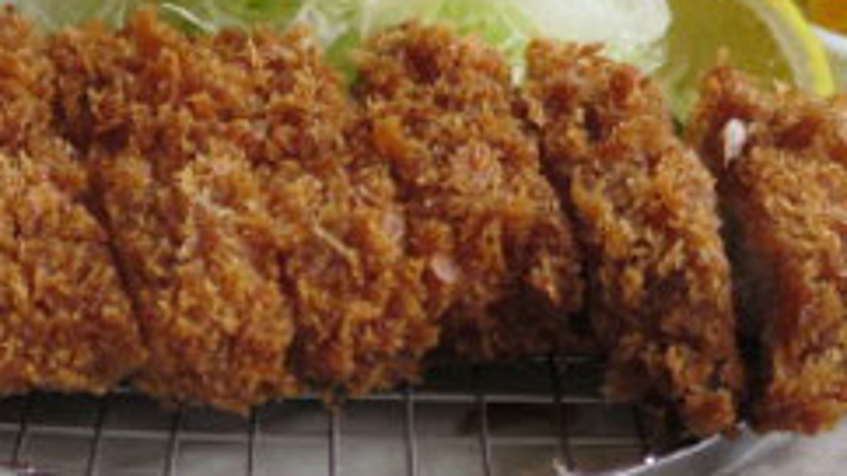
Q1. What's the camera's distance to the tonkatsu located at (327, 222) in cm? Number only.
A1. 28.7

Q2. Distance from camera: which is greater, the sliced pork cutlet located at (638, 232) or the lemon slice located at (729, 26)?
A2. lemon slice

